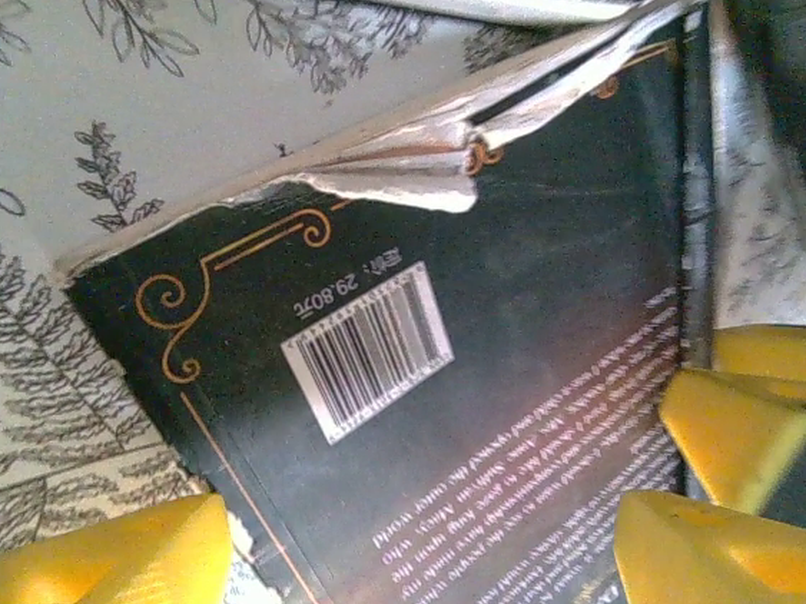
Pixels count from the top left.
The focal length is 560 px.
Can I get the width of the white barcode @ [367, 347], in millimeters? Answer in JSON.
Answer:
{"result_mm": 30}
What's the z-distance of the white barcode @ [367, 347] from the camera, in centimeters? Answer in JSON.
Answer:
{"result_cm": 10.1}
